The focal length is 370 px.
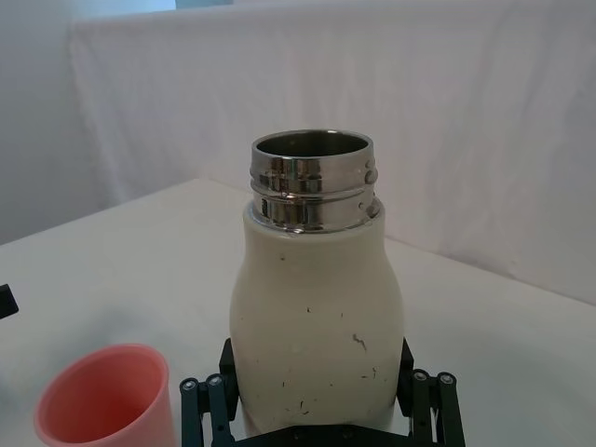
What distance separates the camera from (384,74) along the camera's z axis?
1.405 feet

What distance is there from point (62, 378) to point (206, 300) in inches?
7.83

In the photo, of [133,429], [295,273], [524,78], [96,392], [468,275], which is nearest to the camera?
[295,273]

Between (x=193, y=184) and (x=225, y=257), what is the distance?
1.017 feet

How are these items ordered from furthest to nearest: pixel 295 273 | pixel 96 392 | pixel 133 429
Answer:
pixel 96 392 → pixel 133 429 → pixel 295 273

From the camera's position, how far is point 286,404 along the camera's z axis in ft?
0.429

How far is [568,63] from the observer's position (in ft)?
1.050

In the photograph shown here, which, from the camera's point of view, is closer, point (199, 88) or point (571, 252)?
point (571, 252)

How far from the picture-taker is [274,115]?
0.562 m

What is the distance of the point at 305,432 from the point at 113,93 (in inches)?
36.43

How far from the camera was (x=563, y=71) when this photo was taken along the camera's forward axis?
0.324 meters

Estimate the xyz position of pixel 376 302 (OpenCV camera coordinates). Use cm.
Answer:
(2.6, 2.5, 12.6)

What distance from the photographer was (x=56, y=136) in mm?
864

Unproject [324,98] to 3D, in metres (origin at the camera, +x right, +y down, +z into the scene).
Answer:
(0.032, -0.177, 0.493)

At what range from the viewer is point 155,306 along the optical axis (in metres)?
0.404

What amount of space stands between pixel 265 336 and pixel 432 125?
0.368 metres

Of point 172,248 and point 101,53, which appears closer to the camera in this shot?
point 172,248

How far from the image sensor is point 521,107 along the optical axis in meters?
0.355

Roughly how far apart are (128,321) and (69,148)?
705 millimetres

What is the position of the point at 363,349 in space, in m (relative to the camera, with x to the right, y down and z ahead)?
(0.021, 0.041, 0.125)

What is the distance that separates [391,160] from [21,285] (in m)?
0.485

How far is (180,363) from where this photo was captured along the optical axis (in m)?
0.330

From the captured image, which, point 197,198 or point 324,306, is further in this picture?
point 197,198
